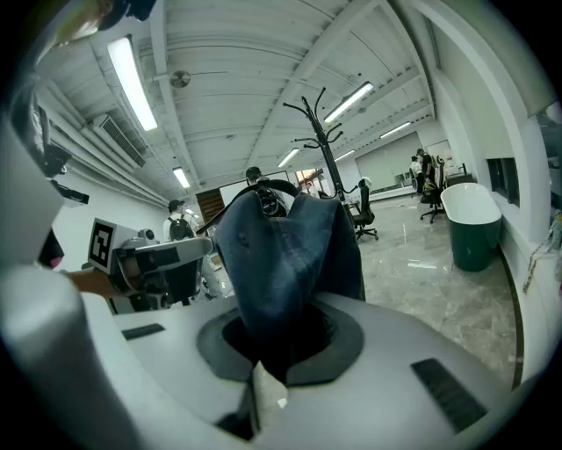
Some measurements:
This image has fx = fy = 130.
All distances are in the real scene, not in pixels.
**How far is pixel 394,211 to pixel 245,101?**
approx 484 cm

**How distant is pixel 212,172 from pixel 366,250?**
468 cm or so.

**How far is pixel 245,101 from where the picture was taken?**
Pixel 245,101 sits about 172 cm away.

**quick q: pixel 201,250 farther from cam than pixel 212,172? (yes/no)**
No

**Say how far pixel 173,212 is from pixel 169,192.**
About 294 cm apart.

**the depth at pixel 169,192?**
Looks like 372 cm.

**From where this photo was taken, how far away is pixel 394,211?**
Close to 347 cm.

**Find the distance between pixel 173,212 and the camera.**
182 cm from the camera.

